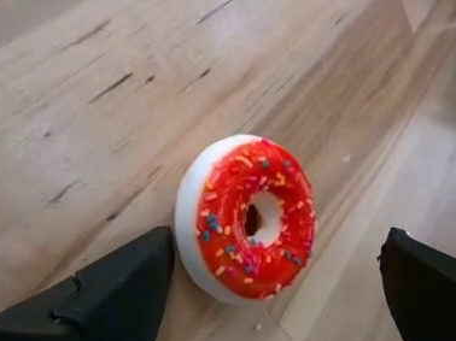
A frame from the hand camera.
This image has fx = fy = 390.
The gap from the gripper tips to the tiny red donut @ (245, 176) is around 2.3 cm.
